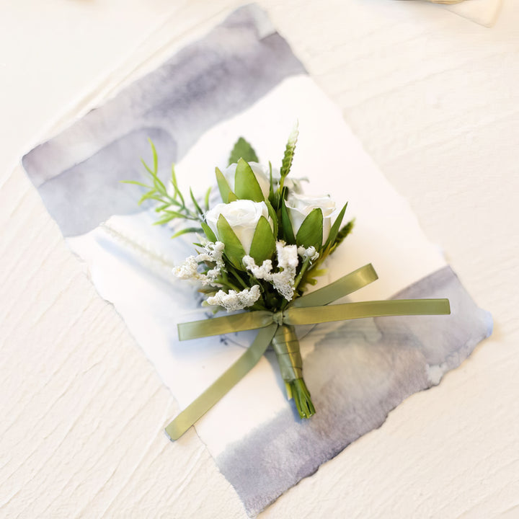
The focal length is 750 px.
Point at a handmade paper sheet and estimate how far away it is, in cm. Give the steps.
Location: (160, 301)
Edges: (138, 81), (373, 427)
Span in pixels = √((373 − 138)² + (427 − 81)²) = 418 px
Real span ≈ 18.8 cm
Distance = focal length × real span / span in pixels = 750 × 18.8 / 418 = 33.7 cm
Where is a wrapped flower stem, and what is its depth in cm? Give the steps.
Location: (293, 369)
Edges: (280, 326), (305, 417)
Span in pixels = √((305 − 280)² + (417 − 326)²) = 94 px
Real span ≈ 4.0 cm
Distance = focal length × real span / span in pixels = 750 × 4.0 / 94 = 31.9 cm
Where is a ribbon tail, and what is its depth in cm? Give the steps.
Location: (367, 311)
Edges: (285, 318), (449, 305)
Span in pixels = √((449 − 285)² + (318 − 305)²) = 165 px
Real span ≈ 6.9 cm
Distance = focal length × real span / span in pixels = 750 × 6.9 / 165 = 31.4 cm
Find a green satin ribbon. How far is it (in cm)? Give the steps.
Location: (291, 318)
Edges: (166, 428), (447, 300)
Span in pixels = √((447 − 166)² + (428 − 300)²) = 309 px
Real span ≈ 13.0 cm
Distance = focal length × real span / span in pixels = 750 × 13.0 / 309 = 31.6 cm
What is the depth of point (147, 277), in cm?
33.3
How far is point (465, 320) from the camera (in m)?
0.332
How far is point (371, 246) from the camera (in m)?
0.339
